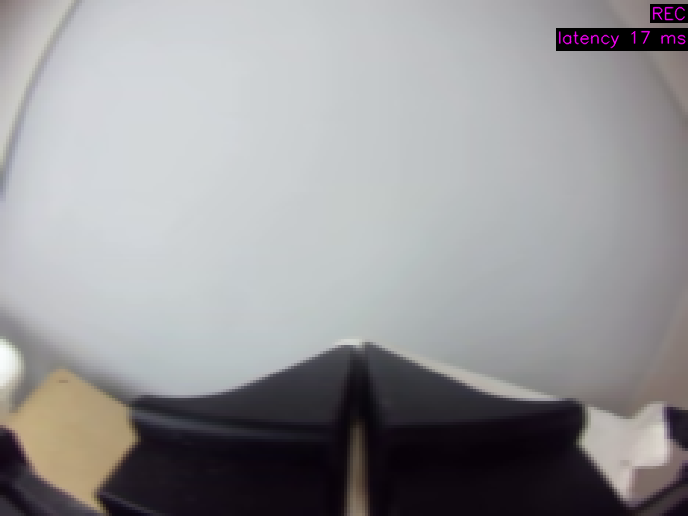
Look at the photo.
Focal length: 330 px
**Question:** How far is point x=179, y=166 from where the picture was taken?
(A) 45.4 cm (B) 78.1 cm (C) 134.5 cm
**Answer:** (A) 45.4 cm

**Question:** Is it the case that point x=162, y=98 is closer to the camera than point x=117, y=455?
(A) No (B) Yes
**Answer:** (A) No

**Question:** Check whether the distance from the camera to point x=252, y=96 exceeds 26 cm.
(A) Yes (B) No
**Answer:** (A) Yes

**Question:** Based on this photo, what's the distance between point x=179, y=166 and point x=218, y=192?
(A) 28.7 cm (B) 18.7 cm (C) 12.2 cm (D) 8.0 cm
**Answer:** (D) 8.0 cm

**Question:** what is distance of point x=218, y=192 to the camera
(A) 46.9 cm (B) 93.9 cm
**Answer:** (A) 46.9 cm

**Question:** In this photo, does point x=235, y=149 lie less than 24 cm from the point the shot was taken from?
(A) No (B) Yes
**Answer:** (A) No

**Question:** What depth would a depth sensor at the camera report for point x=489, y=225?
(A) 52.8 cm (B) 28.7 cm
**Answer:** (A) 52.8 cm

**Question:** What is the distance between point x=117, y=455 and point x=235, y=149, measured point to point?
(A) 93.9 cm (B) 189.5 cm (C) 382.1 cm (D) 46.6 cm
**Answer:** (D) 46.6 cm

